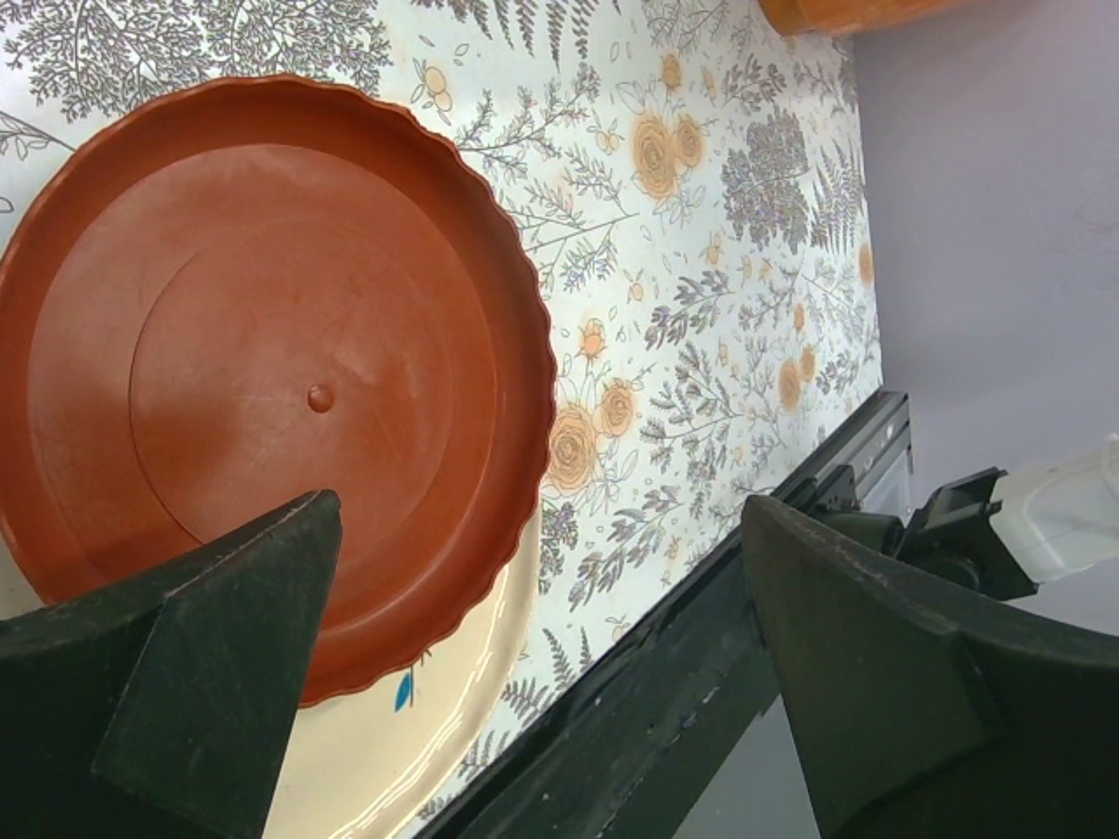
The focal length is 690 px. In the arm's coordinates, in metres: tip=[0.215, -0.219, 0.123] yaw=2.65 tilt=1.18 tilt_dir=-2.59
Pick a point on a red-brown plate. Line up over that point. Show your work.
Red-brown plate: at (270, 298)
Going straight down, the gripper lands at: (285, 491)
Gap right in the picture ≈ -0.016 m
Gap up in the picture ≈ 0.056 m
Picture right, in the arm's axes = (cos(yaw), sin(yaw)) = (cos(2.65), sin(2.65)) = (-0.882, 0.472)
Picture up, in the arm's axes = (-sin(yaw), cos(yaw)) = (-0.472, -0.882)
Move = gap right · picture right + gap up · picture up = -0.016 · (-0.882, 0.472) + 0.056 · (-0.472, -0.882) = (-0.012, -0.057) m
New position = tip + move = (0.215, -0.219) + (-0.012, -0.057) = (0.203, -0.276) m
Length of the move = √((-0.012)² + (-0.057)²) = 0.058 m
Lined up to begin with (within 0.02 m)? 0.058 ≥ 0.02, so no
